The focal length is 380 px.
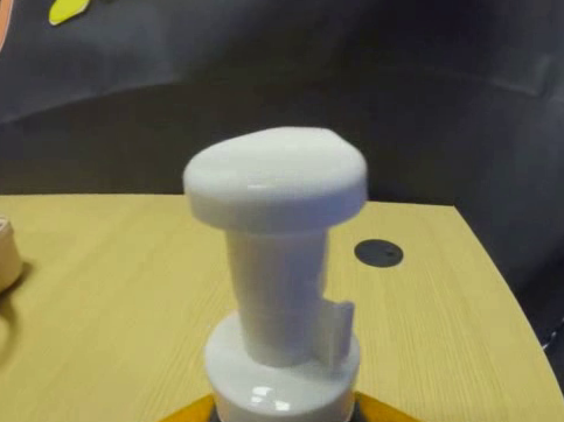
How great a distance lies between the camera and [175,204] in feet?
1.885

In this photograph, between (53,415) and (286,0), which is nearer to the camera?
(53,415)

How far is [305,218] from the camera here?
0.226ft

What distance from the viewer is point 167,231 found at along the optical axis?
1.617 feet

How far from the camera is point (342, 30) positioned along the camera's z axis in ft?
1.619

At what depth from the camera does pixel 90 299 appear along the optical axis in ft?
1.167

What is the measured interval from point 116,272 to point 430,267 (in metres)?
0.355

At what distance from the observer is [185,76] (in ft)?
1.867

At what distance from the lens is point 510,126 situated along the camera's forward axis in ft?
1.736

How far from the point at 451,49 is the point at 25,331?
0.674m

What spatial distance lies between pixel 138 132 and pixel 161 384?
508 mm

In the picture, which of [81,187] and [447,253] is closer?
[447,253]

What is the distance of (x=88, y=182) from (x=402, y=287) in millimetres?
615

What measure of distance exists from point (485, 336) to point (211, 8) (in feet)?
1.947

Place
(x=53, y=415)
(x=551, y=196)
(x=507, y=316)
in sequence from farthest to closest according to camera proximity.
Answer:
(x=551, y=196)
(x=507, y=316)
(x=53, y=415)

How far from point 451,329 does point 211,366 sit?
281mm

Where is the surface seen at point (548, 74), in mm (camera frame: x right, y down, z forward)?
(428, -272, 479)

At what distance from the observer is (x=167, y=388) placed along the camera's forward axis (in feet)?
0.824

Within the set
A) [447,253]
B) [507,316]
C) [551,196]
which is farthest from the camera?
[551,196]

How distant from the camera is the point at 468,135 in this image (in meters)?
0.546

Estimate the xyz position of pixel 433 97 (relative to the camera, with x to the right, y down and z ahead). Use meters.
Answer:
(0.226, -0.201, 0.527)

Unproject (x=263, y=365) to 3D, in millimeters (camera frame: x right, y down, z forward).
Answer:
(-5, 47, 96)

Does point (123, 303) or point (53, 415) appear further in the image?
point (123, 303)
